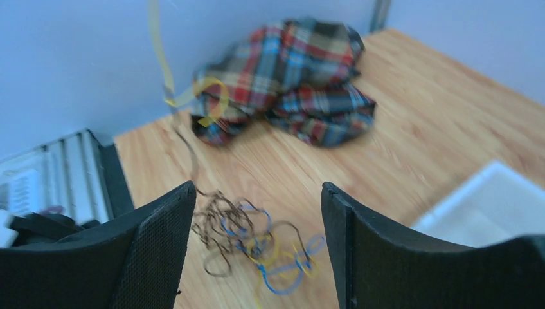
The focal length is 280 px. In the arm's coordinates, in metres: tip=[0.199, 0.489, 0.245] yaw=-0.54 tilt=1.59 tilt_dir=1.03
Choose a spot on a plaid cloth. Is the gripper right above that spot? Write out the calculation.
Plaid cloth: at (285, 71)
Going straight down, the gripper lands at: (273, 300)
Error right in the image: about 0.023 m
Error up in the image: about 0.303 m
Image right, in the arm's axes = (cos(yaw), sin(yaw)) = (cos(-0.54), sin(-0.54)) = (0.858, -0.514)
Image up, in the arm's axes = (-sin(yaw), cos(yaw)) = (0.514, 0.858)
Move = error right * image right + error up * image up = 0.023 * (0.858, -0.514) + 0.303 * (0.514, 0.858) = (0.175, 0.248) m
New position = tip + move = (0.199, 0.489) + (0.175, 0.248) = (0.374, 0.737) m
Length of the move = sqrt(0.175^2 + 0.248^2) = 0.304 m
Lined up (within 0.02 m)? 0.304 >= 0.02, so no
